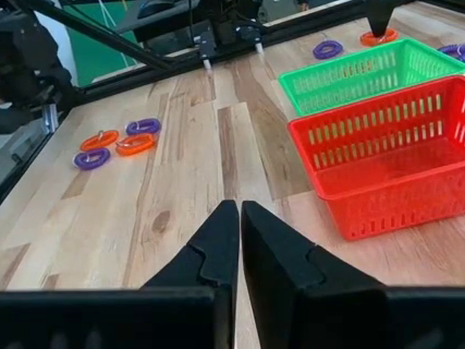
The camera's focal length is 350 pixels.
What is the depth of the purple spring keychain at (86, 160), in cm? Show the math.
Real size ~ 5.7 cm
Opposite edges: (74, 164), (110, 155)
Size in the image = sqrt((110 - 74)**2 + (164 - 155)**2) = 37 px
Depth = focal length * real size / size in the image = 350 * 5.7 / 37 = 53.9 cm
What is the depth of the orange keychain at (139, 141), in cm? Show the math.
Real size ~ 6.0 cm
Opposite edges: (115, 150), (155, 137)
Size in the image = sqrt((155 - 115)**2 + (150 - 137)**2) = 42 px
Depth = focal length * real size / size in the image = 350 * 6.0 / 42 = 50.0 cm
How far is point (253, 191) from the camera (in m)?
0.35
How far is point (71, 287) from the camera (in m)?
0.32
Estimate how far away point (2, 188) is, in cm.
52.7
